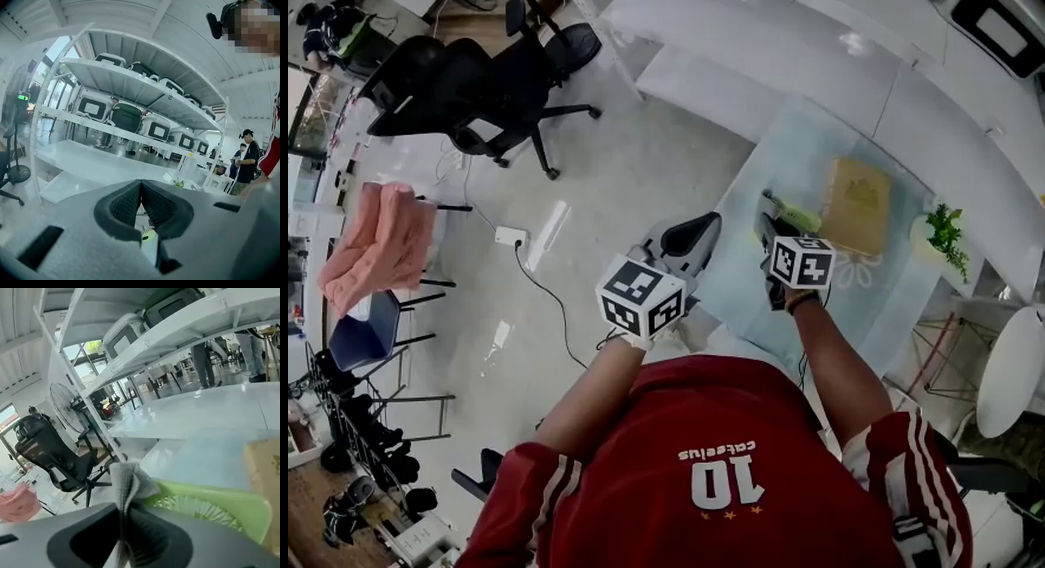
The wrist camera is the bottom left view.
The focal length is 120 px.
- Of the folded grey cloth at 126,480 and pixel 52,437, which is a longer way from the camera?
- pixel 52,437
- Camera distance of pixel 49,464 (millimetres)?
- ~839 millimetres
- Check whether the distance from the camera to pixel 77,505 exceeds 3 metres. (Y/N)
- N
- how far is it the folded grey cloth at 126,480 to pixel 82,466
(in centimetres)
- ~108.0 centimetres
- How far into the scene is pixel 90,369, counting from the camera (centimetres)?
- ~438.4 centimetres
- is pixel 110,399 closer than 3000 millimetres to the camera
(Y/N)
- N
